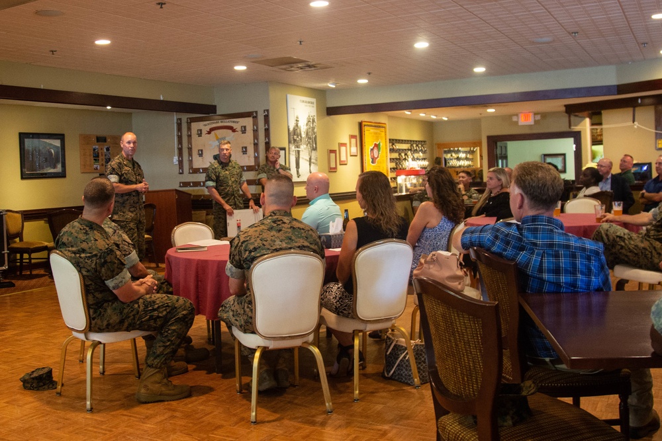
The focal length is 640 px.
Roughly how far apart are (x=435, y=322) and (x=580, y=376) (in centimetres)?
89

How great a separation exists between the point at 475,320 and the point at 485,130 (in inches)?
707

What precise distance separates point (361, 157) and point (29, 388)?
10.9 metres

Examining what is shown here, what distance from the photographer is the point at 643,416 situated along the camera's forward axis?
125 inches

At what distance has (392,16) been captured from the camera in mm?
6789

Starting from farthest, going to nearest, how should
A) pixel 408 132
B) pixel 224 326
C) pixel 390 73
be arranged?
1. pixel 408 132
2. pixel 390 73
3. pixel 224 326

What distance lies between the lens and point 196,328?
617 centimetres

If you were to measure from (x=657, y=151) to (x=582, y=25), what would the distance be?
7226mm

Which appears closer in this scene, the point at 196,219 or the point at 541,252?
the point at 541,252

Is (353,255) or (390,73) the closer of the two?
(353,255)

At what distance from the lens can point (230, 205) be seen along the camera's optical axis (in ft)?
29.5

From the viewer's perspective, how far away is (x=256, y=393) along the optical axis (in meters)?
3.72

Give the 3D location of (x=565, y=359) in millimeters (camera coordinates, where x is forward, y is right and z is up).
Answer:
(1559, 568, -338)

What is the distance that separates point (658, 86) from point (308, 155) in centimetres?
617

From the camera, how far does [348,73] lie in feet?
35.1

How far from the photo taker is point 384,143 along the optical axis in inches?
627

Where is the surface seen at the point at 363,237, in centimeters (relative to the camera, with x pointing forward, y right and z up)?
(427, 21, -11)

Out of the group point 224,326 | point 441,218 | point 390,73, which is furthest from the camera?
point 390,73

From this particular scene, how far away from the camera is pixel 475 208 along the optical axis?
7.39 m

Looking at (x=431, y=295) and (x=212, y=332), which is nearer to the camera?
(x=431, y=295)

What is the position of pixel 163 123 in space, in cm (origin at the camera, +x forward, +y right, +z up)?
(1188, -311, 180)

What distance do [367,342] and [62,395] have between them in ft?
7.91

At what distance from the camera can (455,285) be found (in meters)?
4.16
